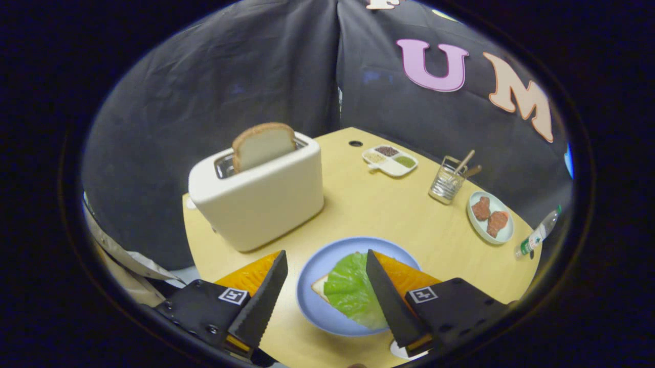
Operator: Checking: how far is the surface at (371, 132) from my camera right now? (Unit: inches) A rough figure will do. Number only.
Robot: 30
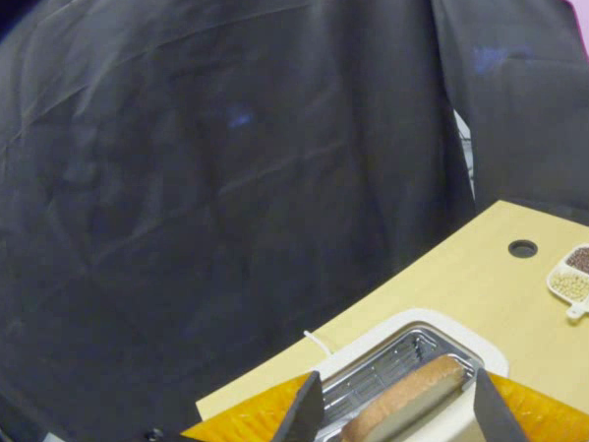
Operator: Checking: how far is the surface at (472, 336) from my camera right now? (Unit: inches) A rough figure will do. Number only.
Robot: 8
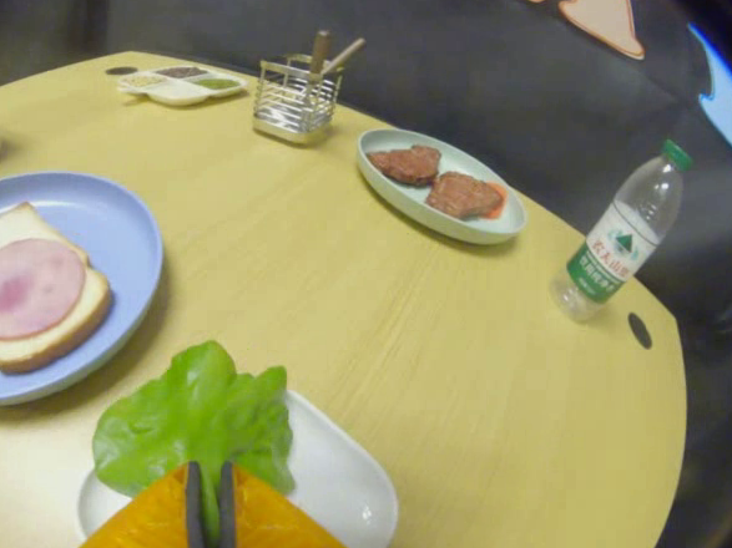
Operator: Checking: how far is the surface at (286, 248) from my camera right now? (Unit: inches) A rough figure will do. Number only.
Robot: 12
